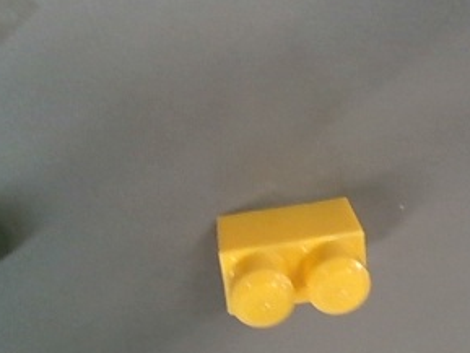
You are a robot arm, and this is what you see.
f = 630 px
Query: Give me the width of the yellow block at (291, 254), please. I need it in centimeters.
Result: about 6.0 cm
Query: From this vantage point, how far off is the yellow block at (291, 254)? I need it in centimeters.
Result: about 26.8 cm
